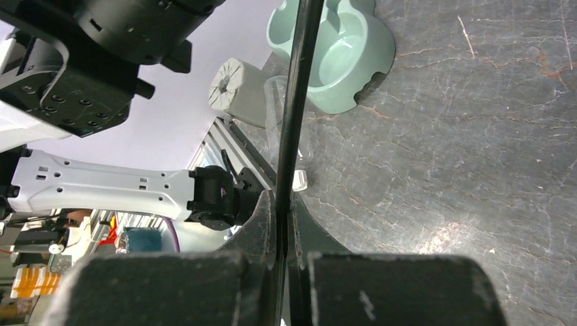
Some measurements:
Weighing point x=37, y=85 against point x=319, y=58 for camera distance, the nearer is point x=37, y=85.
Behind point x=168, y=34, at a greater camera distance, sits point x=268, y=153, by forty-one centimetres.
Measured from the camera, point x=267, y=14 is sixty-six centimetres away.
